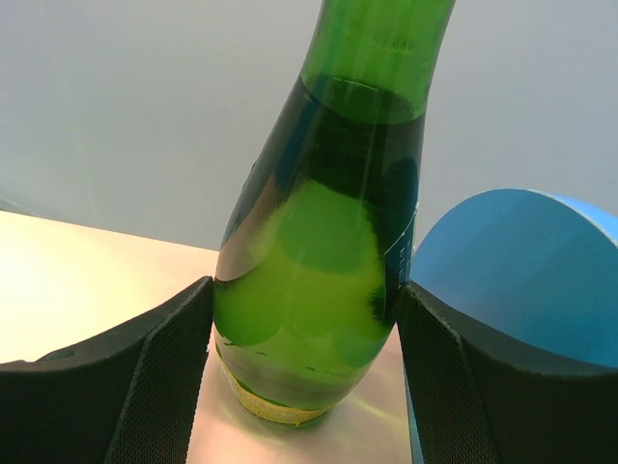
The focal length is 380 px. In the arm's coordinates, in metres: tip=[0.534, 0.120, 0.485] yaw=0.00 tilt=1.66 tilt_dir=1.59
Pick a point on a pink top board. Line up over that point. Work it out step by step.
Pink top board: pixel (77, 280)
Where the gripper would land: (282, 364)
Error right in the image ≈ -0.115 m
Error up in the image ≈ 0.034 m
Image right, in the arm's axes = (cos(yaw), sin(yaw)) = (cos(0.00), sin(0.00)) = (1.000, 0.000)
Image up, in the arm's axes = (-sin(yaw), cos(yaw)) = (0.000, 1.000)
Move = error right × image right + error up × image up = -0.115 × (1.000, 0.000) + 0.034 × (0.000, 1.000) = (-0.115, 0.034) m
New position = tip + move = (0.534, 0.120) + (-0.115, 0.034) = (0.419, 0.154) m
Length of the move = √((-0.115)² + 0.034²) = 0.120 m
Lined up before moving (within 0.02 m)? 0.120 ≥ 0.02, so no
